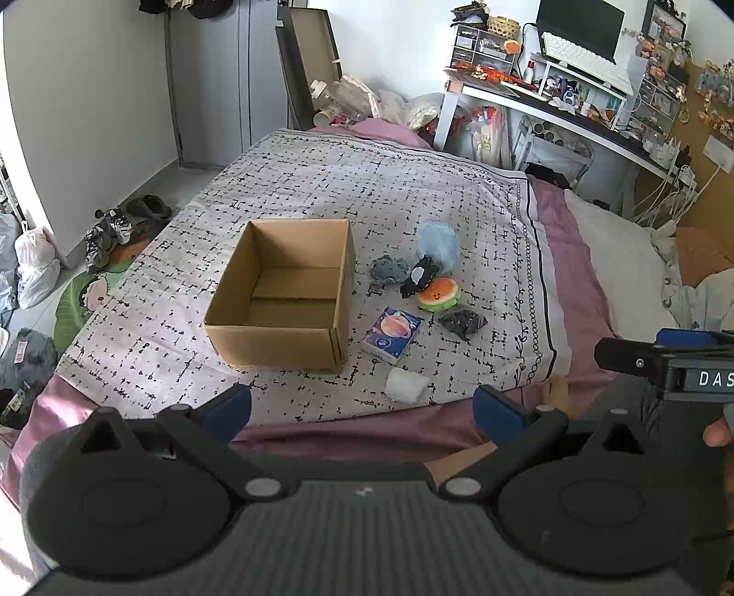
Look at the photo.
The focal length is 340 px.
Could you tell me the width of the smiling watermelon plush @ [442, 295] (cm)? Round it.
Approximately 6 centimeters.
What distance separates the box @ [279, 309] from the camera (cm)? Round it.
Approximately 48 centimeters.
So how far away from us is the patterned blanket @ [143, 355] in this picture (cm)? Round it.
Approximately 41 centimeters.
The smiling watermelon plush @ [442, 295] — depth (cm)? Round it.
Approximately 46 centimeters.
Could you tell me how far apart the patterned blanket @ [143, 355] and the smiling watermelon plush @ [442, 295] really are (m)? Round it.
Approximately 0.43 meters.
